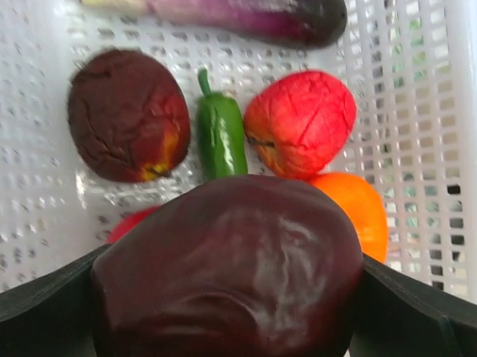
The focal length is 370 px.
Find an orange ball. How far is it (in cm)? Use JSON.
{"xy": [355, 196], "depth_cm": 23.2}
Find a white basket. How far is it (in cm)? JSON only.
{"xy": [18, 207], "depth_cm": 15.7}
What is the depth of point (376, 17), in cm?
24.6
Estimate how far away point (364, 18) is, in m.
0.253
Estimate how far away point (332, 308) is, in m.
0.099
